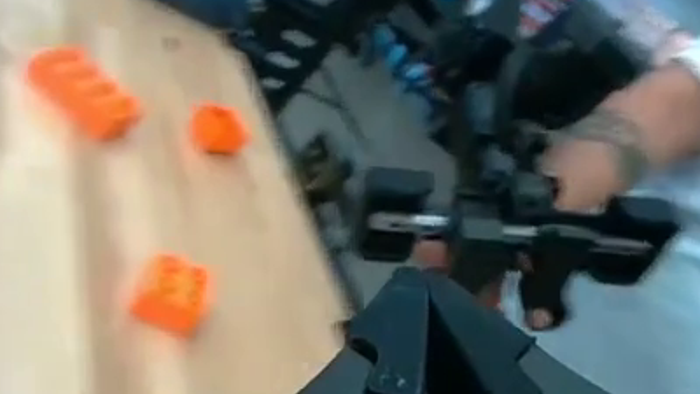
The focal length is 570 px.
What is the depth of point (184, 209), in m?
0.375
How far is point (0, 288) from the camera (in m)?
0.250
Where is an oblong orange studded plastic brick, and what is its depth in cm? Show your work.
Position in the image: (67, 76)
Endpoints: (42, 53), (125, 130)
Size in pixels = √((125 − 42)² + (130 − 53)²) = 113 px
Real size ≈ 7.0 cm
Distance = focal length × real size ÷ size in pixels = 570 × 7.0 ÷ 113 = 35.3 cm
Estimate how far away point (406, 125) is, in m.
3.728
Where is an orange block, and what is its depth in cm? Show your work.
Position in the image: (172, 296)
Endpoints: (160, 328), (186, 261)
Size in pixels = √((186 − 160)² + (328 − 261)²) = 72 px
Real size ≈ 3.8 cm
Distance = focal length × real size ÷ size in pixels = 570 × 3.8 ÷ 72 = 30.1 cm
